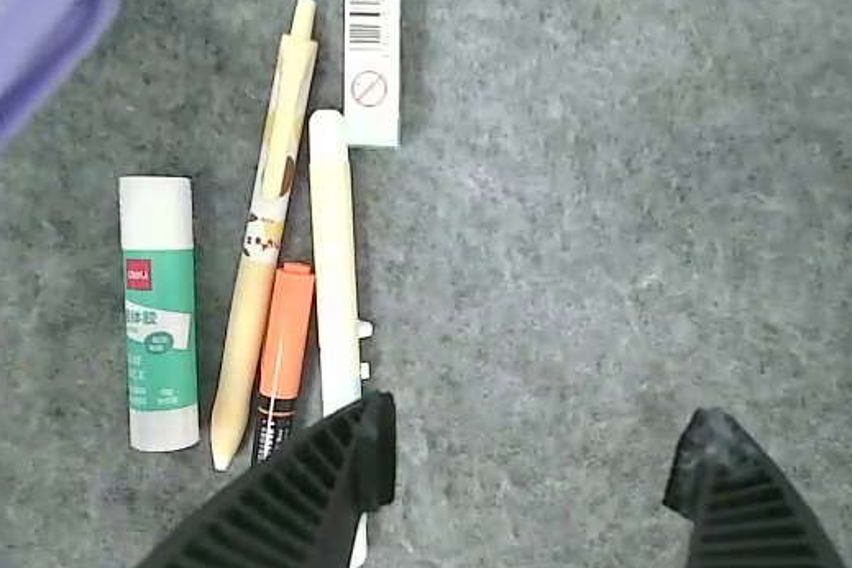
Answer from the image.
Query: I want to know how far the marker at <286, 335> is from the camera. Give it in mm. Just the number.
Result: 224
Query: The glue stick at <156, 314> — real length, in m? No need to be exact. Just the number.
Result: 0.08
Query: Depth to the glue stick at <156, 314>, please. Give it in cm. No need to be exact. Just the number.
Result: 22
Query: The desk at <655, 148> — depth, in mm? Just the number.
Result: 230
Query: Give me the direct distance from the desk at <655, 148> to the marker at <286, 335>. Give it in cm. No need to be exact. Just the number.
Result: 13
